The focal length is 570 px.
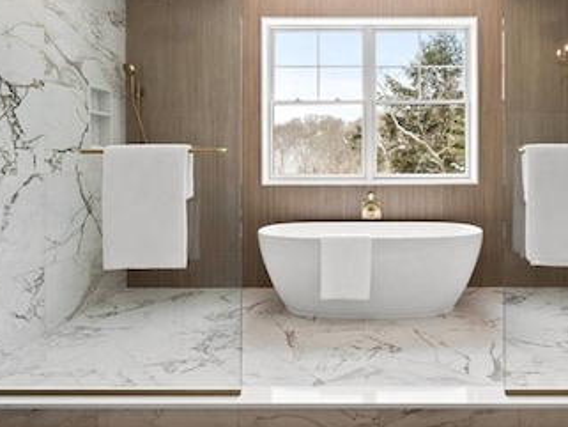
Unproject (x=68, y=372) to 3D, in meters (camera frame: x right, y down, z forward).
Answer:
(-0.87, 0.65, 2.62)

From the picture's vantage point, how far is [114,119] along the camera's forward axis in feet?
8.06

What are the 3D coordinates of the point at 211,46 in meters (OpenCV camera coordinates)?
(-0.30, -0.71, 2.45)

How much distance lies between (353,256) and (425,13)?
6.38 ft

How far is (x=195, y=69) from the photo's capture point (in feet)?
8.07

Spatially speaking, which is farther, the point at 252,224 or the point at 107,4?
the point at 252,224

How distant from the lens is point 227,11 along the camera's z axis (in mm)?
2488

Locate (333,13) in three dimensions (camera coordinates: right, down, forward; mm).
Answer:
(368, -1477, 4087)

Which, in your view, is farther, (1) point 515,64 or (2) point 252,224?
(2) point 252,224

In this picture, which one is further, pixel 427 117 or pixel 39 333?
pixel 427 117

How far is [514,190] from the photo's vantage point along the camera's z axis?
7.64 ft

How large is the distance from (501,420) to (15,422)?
1.94 meters

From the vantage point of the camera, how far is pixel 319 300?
3494mm

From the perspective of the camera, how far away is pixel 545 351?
2393 mm

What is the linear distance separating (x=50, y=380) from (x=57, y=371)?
40 mm

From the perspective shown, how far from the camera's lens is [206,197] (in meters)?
2.50

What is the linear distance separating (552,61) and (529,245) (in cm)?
78

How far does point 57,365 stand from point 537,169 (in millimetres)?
2171

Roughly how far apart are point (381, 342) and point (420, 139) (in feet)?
5.76

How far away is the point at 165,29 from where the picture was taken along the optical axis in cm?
243

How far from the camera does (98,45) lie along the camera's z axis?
8.01 feet
